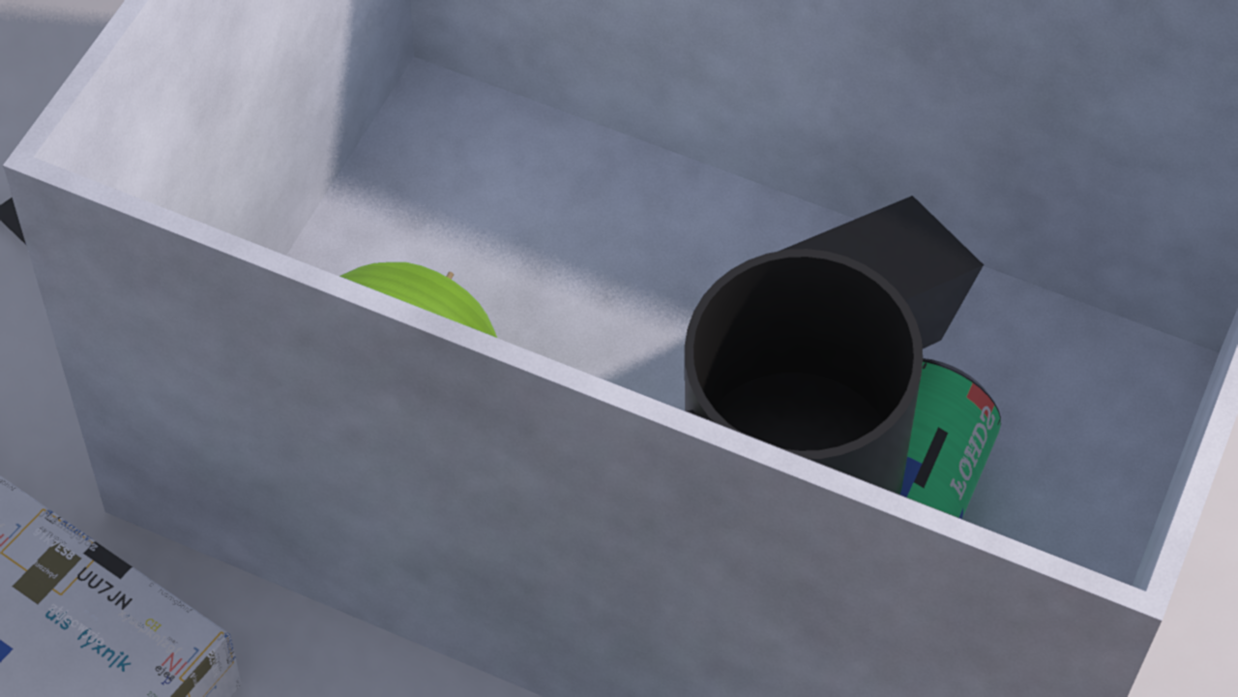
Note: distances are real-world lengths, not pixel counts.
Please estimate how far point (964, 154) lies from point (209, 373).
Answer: 32.4 cm
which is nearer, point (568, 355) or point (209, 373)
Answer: Point (209, 373)
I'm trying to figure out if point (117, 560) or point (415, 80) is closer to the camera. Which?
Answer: Point (117, 560)
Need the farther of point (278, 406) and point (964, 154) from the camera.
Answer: Point (964, 154)
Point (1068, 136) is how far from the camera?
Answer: 95.4 cm
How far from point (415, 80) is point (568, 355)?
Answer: 15.7 cm
